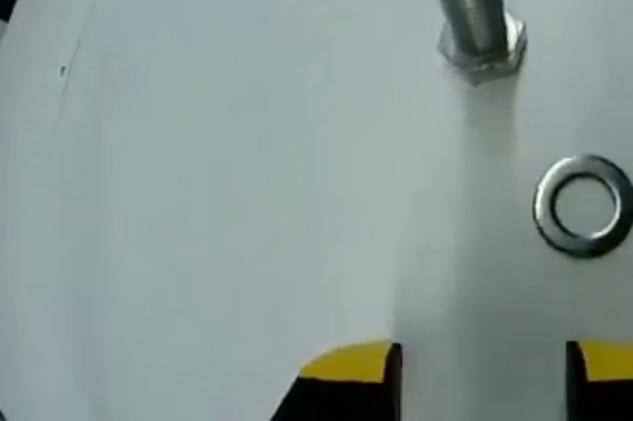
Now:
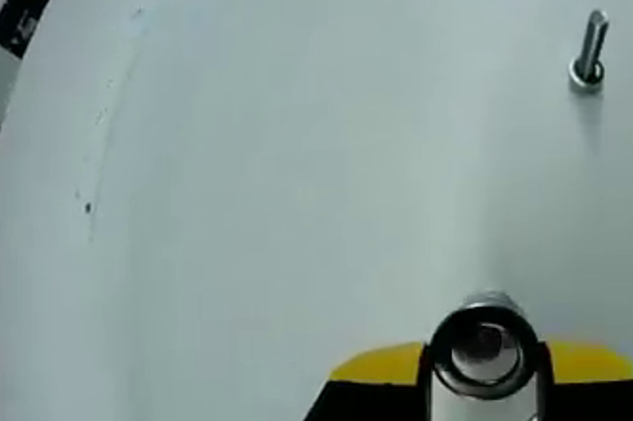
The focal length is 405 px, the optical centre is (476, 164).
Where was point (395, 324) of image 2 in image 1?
[363, 74]
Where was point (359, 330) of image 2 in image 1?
[319, 89]
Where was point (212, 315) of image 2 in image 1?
[162, 122]
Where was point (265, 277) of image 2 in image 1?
[224, 58]
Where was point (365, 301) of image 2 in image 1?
[330, 55]
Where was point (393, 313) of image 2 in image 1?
[362, 61]
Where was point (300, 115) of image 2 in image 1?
out of view
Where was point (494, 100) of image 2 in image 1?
out of view
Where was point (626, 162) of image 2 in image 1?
out of view
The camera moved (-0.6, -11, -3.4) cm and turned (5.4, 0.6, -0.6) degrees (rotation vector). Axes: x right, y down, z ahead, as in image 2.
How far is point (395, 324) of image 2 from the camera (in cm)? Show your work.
Same point in image 1: (363, 74)
Lens distortion: too large to triangulate
Depth ≈ 20.2 cm
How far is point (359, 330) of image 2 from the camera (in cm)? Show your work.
Same point in image 1: (319, 89)
Lens distortion: too large to triangulate
Depth ≈ 20.3 cm
